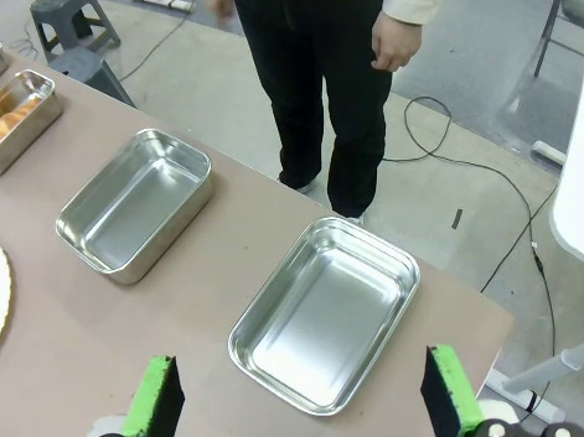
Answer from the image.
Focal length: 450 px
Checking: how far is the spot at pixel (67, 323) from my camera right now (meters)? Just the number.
0.477
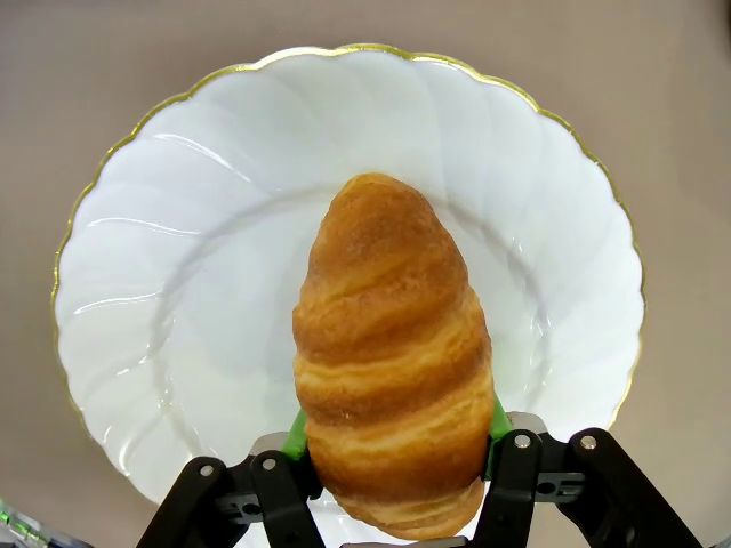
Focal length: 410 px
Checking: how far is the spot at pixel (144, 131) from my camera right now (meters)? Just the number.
0.096
